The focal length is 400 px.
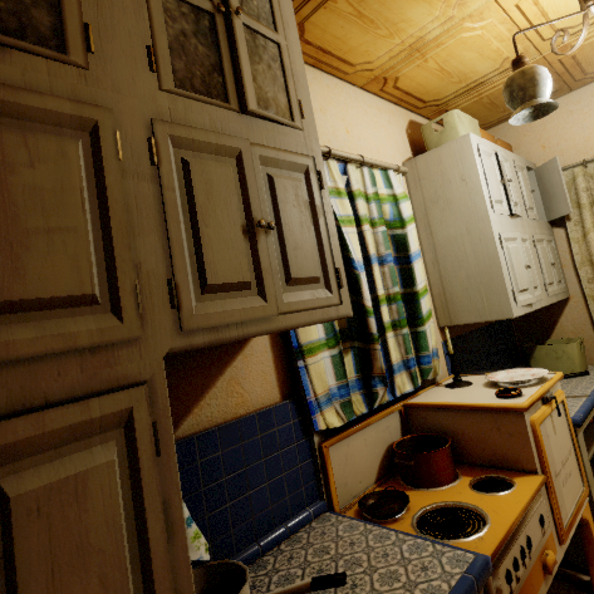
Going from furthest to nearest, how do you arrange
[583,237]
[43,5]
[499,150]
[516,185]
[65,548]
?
[583,237], [516,185], [499,150], [43,5], [65,548]

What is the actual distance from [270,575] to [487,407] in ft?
3.57

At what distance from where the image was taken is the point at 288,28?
1260 millimetres

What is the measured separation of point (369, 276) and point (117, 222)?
1.47m

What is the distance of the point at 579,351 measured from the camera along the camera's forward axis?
2.91 metres

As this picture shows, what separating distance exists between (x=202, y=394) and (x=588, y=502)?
2002mm

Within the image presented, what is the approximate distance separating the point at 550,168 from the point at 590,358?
1508 mm

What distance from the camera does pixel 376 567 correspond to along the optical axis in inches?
48.9

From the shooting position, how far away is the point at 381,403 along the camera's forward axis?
6.36 ft

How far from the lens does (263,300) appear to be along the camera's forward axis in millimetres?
1007

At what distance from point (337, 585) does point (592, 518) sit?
176cm

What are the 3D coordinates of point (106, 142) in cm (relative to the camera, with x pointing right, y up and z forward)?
(-38, 31, 80)

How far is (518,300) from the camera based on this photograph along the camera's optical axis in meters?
2.30

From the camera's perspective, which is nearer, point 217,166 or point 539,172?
point 217,166

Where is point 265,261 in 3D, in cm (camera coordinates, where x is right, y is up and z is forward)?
(-8, 9, 102)

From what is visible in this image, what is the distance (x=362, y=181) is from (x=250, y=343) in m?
1.14

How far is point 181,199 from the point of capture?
2.98 feet

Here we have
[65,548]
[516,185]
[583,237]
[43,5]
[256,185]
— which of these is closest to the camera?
[65,548]

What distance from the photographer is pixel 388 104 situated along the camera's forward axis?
8.73 feet

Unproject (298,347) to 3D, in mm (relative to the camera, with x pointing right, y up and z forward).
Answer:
(8, -196, 1646)

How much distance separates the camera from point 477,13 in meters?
1.92

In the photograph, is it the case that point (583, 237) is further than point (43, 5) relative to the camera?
Yes

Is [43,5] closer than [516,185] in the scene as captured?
Yes
